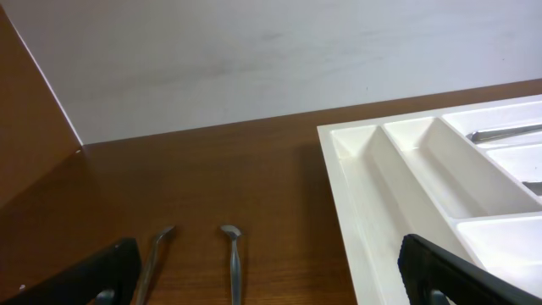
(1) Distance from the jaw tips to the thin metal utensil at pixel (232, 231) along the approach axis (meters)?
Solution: Close to 0.185 m.
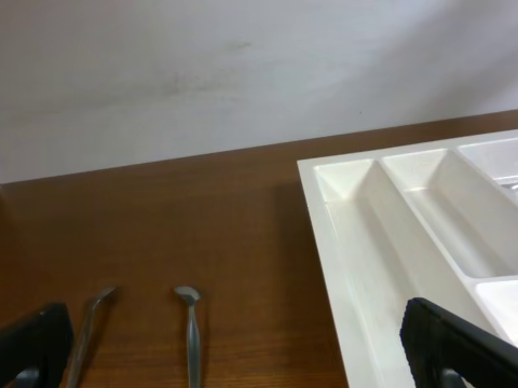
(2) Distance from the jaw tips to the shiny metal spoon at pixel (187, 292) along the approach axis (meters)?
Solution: Close to 0.188 m.
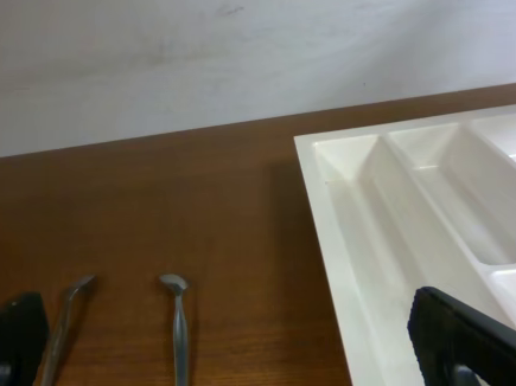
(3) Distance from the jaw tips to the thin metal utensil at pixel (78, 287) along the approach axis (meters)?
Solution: Close to 0.197 m.
